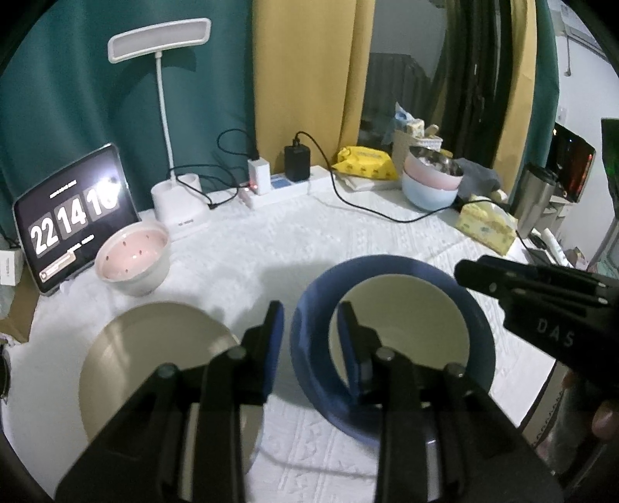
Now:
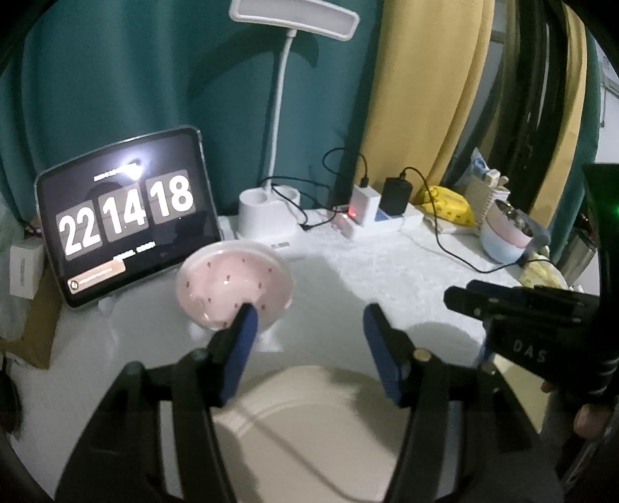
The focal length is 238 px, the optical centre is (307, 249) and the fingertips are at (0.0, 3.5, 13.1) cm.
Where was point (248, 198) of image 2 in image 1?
[158, 189]
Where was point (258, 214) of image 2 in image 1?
[165, 200]
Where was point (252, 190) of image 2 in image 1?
[162, 182]
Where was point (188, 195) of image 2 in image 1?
[113, 195]
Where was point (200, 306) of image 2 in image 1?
[119, 276]
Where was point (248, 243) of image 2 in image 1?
[149, 223]
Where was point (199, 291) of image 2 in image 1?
[118, 265]
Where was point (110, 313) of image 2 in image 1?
[68, 292]
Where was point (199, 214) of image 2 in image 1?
[123, 209]
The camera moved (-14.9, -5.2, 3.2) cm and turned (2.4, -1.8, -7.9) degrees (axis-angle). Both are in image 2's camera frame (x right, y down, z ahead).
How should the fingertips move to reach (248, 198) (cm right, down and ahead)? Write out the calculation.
Same point in image 1: (158, 189)
Lens distortion: too large to triangulate
Estimated depth ≈ 32.4 cm
Right of the camera ≈ -8.4 cm
Down from the camera ≈ -7.3 cm
From the fingertips = (right, down, depth) − fingertips = (-8.4, -7.3, 32.4) − (0.0, 3.5, 13.1) = (-8.4, -10.8, 19.3) cm
Between the fingers? no
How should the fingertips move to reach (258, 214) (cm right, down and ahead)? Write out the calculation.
Same point in image 1: (165, 200)
Lens distortion: too large to triangulate
Estimated depth ≈ 32.0 cm
Right of the camera ≈ -6.7 cm
Down from the camera ≈ -4.9 cm
From the fingertips = (right, down, depth) − fingertips = (-6.7, -4.9, 32.0) − (0.0, 3.5, 13.1) = (-6.7, -8.4, 18.9) cm
Between the fingers? no
